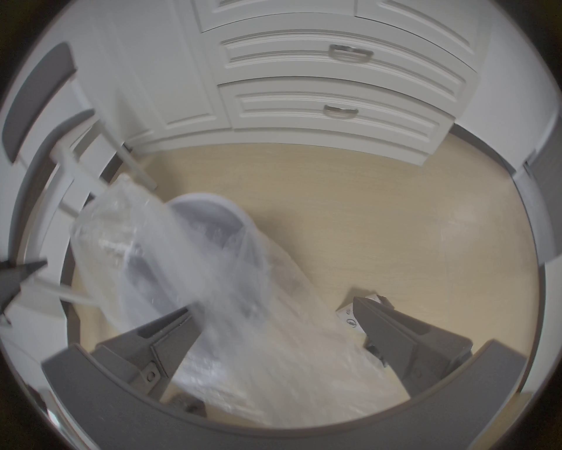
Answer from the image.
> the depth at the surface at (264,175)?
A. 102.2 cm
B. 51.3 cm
B
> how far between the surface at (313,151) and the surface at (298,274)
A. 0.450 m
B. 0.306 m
A
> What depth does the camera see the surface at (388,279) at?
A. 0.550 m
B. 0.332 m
B
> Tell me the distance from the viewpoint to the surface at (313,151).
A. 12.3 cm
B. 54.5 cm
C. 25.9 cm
B
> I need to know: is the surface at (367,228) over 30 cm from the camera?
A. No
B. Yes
B
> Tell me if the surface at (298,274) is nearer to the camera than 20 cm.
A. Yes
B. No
B
